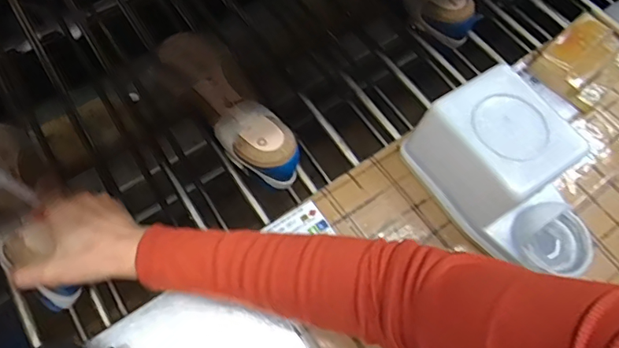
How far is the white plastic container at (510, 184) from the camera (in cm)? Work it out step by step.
Edges: (413, 129), (592, 264)
Physical size ≈ 20.7 cm
Size in pixels = √((592 − 413)² + (264 − 129)²) = 224 px
Focal length ≈ 470 px
Distance = focal length × physical size / size in pixels = 470 × 20.7 / 224 = 43.4 cm
